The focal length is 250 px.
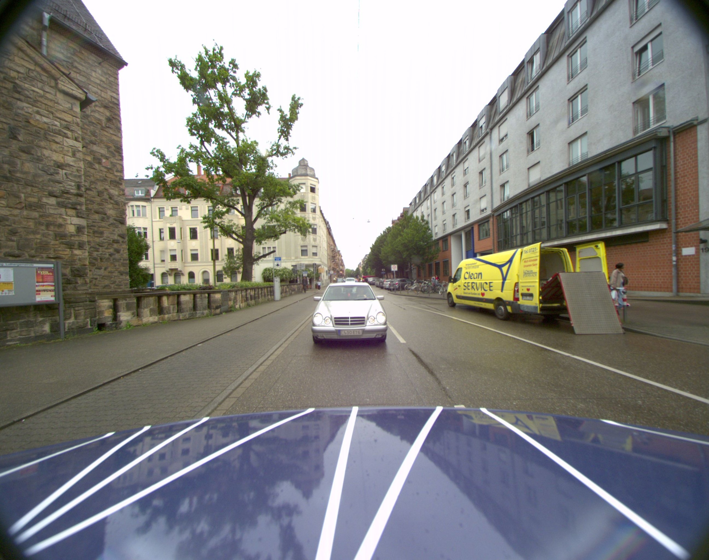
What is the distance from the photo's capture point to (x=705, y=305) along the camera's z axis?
8.61 metres

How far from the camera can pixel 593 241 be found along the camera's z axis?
1421 cm

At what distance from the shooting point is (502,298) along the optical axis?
8.56m

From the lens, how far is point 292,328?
844 cm

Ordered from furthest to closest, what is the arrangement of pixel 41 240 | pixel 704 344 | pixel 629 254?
pixel 629 254, pixel 41 240, pixel 704 344

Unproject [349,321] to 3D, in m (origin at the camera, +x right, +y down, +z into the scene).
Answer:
(-0.13, 0.83, 5.41)

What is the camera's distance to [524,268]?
763 centimetres

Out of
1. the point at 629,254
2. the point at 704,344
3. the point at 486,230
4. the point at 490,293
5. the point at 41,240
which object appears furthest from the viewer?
the point at 486,230

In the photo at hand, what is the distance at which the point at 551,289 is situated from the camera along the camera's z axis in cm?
721

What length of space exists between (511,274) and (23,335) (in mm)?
13382

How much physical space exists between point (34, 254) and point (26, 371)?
3.44 metres

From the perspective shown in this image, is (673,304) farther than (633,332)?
Yes

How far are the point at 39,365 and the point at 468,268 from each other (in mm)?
13174

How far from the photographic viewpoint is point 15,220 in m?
5.95

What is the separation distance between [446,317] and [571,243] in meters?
11.0

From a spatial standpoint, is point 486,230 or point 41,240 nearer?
point 41,240

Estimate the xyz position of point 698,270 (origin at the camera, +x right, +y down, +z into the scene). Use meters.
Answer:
(14.00, -0.52, 10.17)

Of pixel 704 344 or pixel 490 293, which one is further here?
pixel 490 293

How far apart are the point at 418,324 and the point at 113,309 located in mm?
9779

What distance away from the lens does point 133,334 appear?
7.65 m

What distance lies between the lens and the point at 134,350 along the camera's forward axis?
231 inches

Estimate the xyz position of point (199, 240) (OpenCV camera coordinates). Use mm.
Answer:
(-26058, -7017, 41403)

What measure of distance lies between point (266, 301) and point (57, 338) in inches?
414
